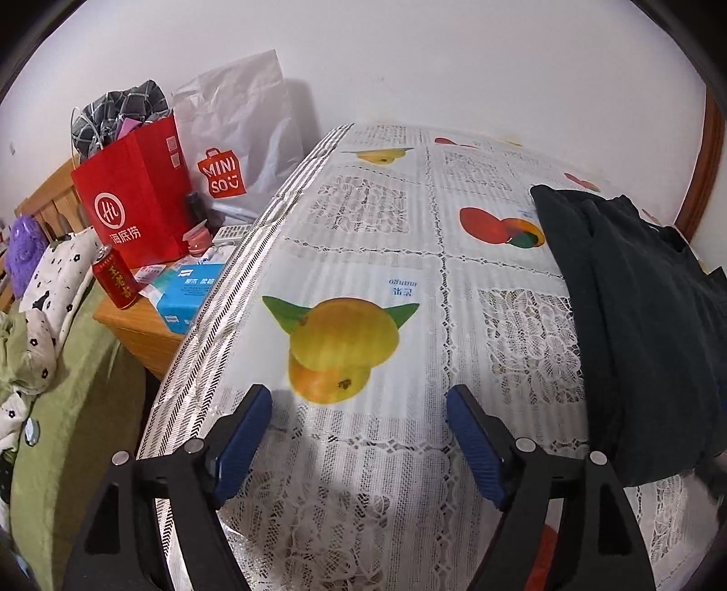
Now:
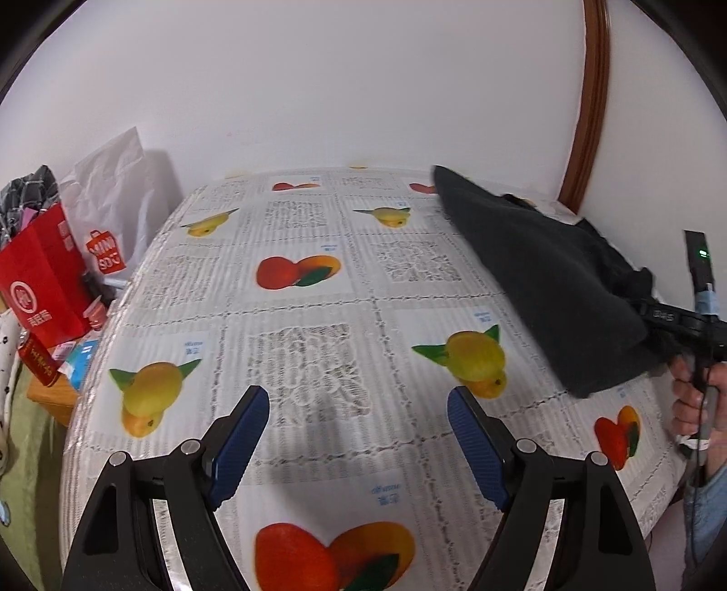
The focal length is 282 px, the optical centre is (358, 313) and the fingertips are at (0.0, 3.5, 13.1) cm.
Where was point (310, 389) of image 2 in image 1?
[555, 363]
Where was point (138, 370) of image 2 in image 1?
[314, 305]
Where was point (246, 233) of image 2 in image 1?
[429, 176]
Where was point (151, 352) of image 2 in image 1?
[332, 282]
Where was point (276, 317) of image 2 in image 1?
[505, 273]
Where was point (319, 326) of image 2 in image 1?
[549, 294]
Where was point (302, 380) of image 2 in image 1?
[546, 351]
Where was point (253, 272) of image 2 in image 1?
[455, 217]
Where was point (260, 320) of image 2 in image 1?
[487, 272]
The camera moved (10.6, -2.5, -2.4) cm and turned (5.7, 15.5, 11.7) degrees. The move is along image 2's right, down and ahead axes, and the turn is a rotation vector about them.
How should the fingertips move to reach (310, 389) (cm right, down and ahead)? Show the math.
Same point in image 1: (555, 363)
Lens distortion: too large to triangulate
Estimated depth ≈ 17.1 cm
Right of the camera ≈ -3.0 cm
Down from the camera ≈ 4.8 cm
Offset = (right, down, depth) - fingertips = (-3.0, 4.8, 17.1) - (0.0, 3.5, 13.1) = (-3.0, 1.3, 4.0) cm
If I closed now, would that point be between the fingertips? no
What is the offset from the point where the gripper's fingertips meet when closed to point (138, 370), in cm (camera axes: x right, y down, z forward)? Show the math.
Same point in image 1: (314, 305)
Lens distortion: too large to triangulate
Estimated depth ≈ 16.4 cm
Right of the camera ≈ -16.8 cm
Down from the camera ≈ 4.4 cm
Offset = (right, down, depth) - fingertips = (-16.8, 4.4, 16.4) - (0.0, 3.5, 13.1) = (-16.8, 0.9, 3.3) cm
If I closed now, would that point be between the fingertips? no
